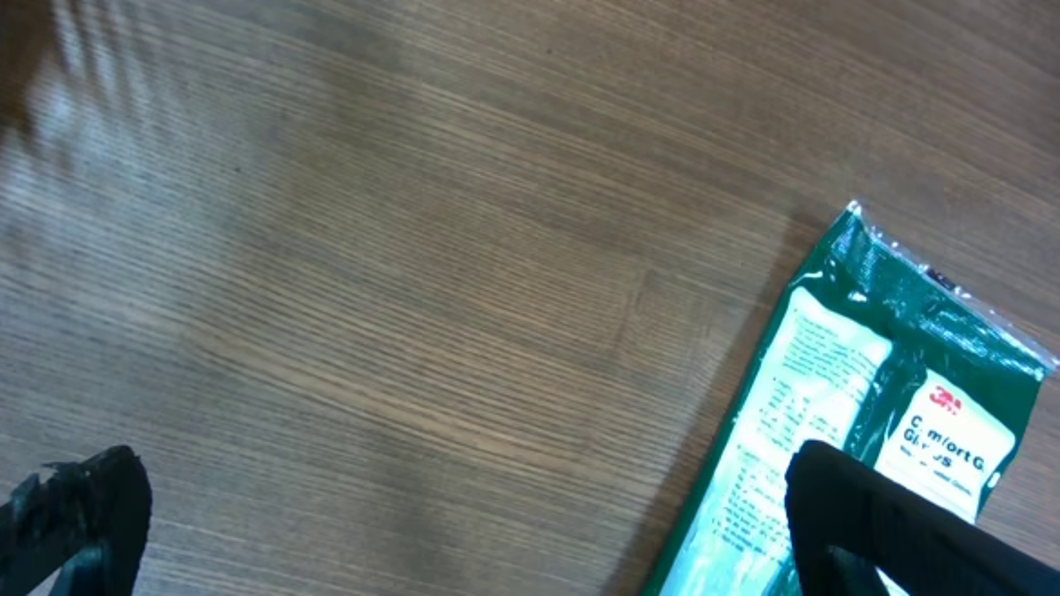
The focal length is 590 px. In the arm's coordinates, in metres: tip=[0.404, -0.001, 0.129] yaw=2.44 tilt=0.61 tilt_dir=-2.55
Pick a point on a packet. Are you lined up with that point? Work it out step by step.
Packet: pixel (897, 375)
Going straight down, the gripper lands at: (410, 399)
Gap right in the picture ≈ 0.221 m
Gap up in the picture ≈ 0.011 m
Picture right, in the arm's axes = (cos(yaw), sin(yaw)) = (cos(2.44), sin(2.44)) = (-0.764, 0.645)
Picture up, in the arm's axes = (-sin(yaw), cos(yaw)) = (-0.645, -0.764)
Move = gap right × picture right + gap up × picture up = 0.221 × (-0.764, 0.645) + 0.011 × (-0.645, -0.764) = (-0.176, 0.134) m
Goal = tip + move = (0.404, -0.001) + (-0.176, 0.134) = (0.228, 0.133) m
Distance to move = √((-0.176)² + 0.134²) = 0.221 m
Lined up (within 0.02 m)? 0.221 ≥ 0.02, so no
